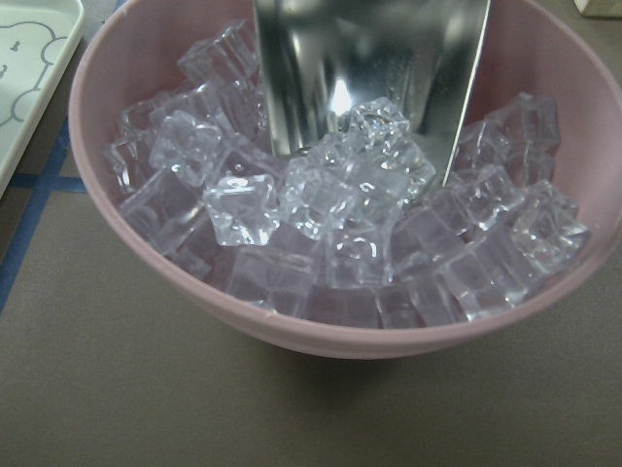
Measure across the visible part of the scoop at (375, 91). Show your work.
Real size ≈ 8.6 cm
Edge pixels: (265, 91), (469, 91)
Apparent size = 469 - 265 = 204 px
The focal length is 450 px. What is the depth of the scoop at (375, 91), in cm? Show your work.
Depth = focal length * real size / apparent size = 450 * 8.6 / 204 = 19.0 cm
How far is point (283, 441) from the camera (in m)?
0.190
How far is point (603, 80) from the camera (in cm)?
18.0
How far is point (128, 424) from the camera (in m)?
0.190
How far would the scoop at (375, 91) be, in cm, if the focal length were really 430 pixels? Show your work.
Depth = focal length * real size / apparent size = 430 * 8.6 / 204 = 18.1 cm
